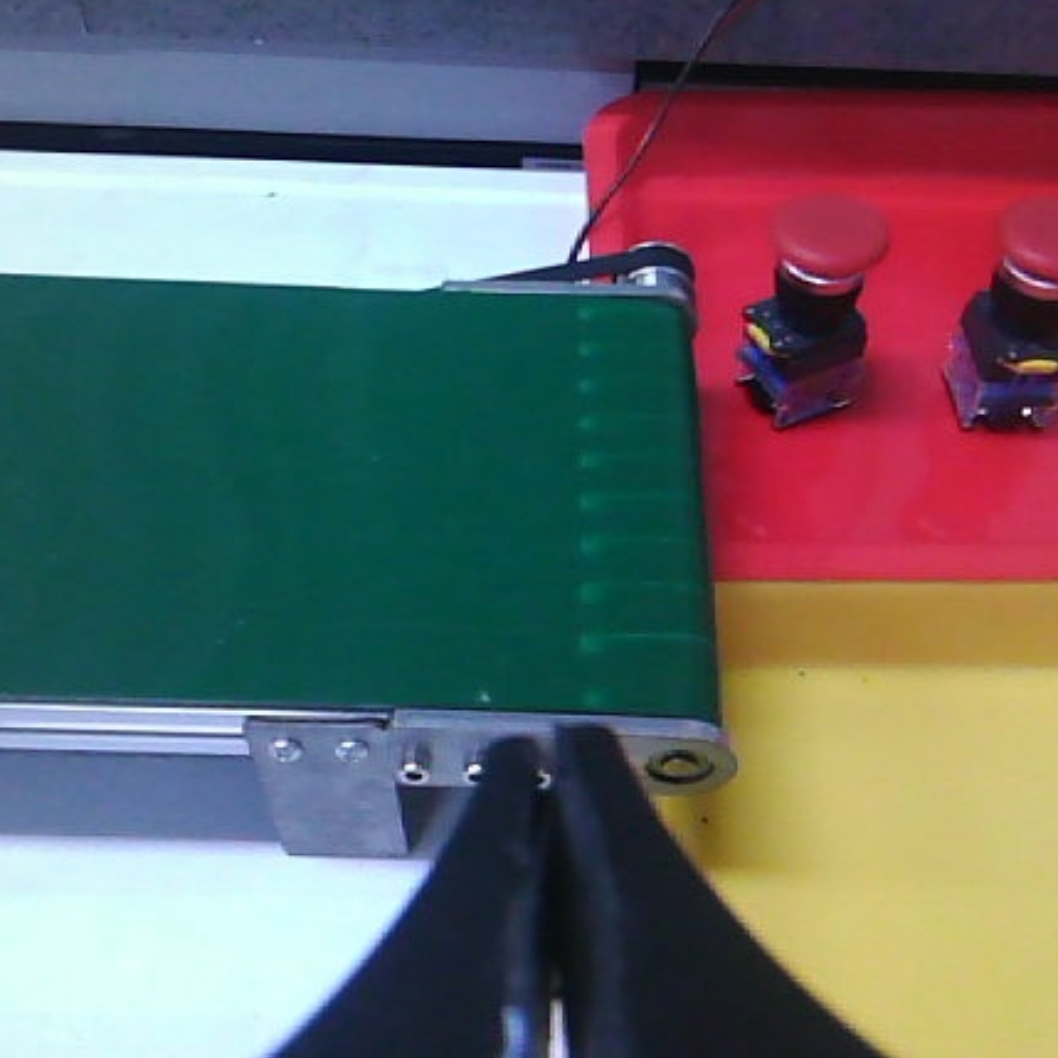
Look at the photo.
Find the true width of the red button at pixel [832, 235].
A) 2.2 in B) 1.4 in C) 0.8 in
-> B) 1.4 in
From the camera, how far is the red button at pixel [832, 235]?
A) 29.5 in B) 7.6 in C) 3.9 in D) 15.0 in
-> D) 15.0 in
